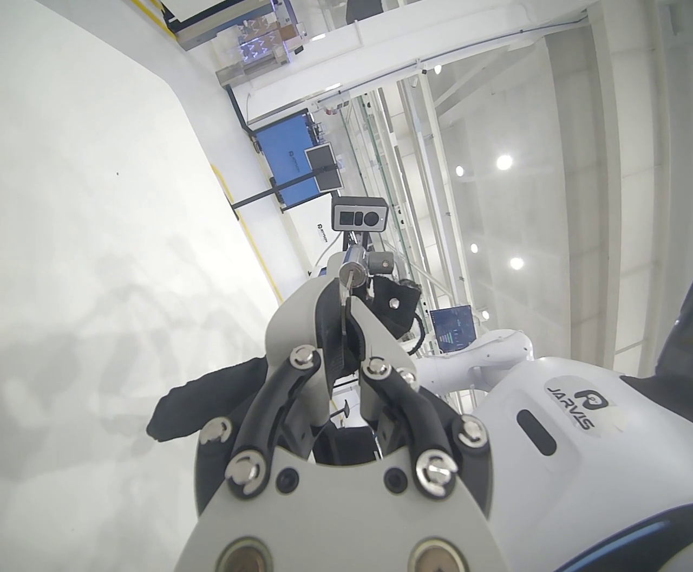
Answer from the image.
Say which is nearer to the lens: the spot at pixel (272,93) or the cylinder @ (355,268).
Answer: cylinder @ (355,268)
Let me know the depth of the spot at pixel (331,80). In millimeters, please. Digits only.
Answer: 3700
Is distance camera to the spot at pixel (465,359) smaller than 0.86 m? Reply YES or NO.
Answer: YES.
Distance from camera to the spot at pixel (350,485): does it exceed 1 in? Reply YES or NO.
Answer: YES.
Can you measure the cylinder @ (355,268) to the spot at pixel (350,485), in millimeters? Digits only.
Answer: 124
